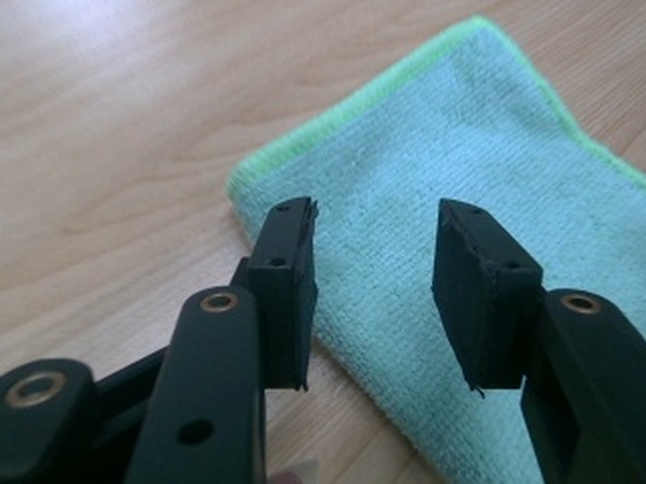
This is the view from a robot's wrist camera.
What's the range from the camera to the spot at x=578, y=81?
A) 0.369 m
B) 0.175 m
B)
For this image, determine the depth of the spot at x=154, y=414.
A) 0.053 m
B) 0.077 m
A)
what is distance of the spot at x=95, y=321 to the camera
A) 0.247 m
B) 0.124 m
B)
Depth order question: does the spot at x=580, y=174 come after the spot at x=364, y=21 going away from the camera?
A) Yes
B) No
B)
What distance is the spot at x=81, y=51 from the camera at?
A) 0.114 m
B) 0.163 m
B)
What's the distance from my viewpoint to the spot at x=11, y=29?
A) 0.165 m
B) 0.117 m
A)
What is the Euclidean distance between the spot at x=81, y=51 and the spot at x=11, y=29?
A) 0.016 m
B) 0.027 m
C) 0.046 m
D) 0.009 m
B)
